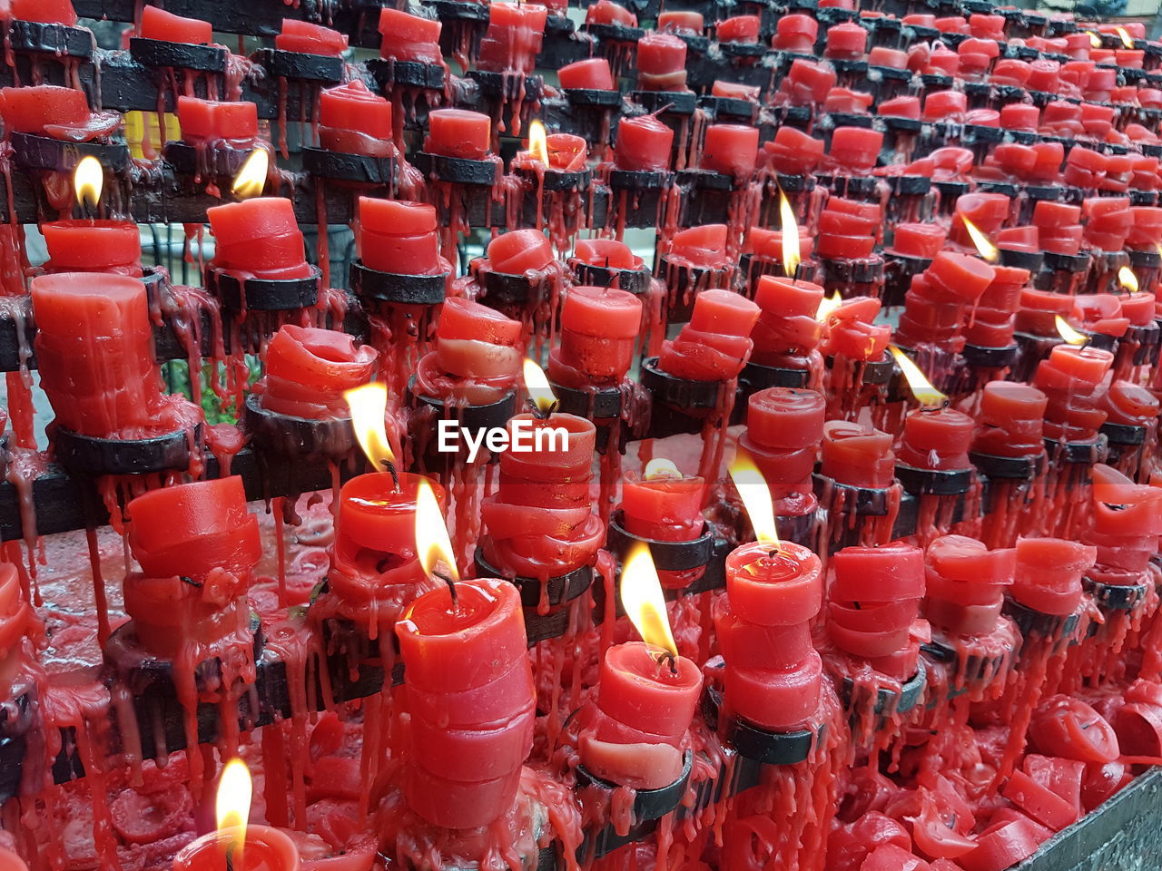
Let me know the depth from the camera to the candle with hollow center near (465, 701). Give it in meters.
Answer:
0.464 meters
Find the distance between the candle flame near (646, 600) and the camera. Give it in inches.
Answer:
21.4 inches
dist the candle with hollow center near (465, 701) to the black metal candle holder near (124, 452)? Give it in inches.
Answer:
8.1 inches
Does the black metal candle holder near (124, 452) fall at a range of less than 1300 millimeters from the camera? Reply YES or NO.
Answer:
YES
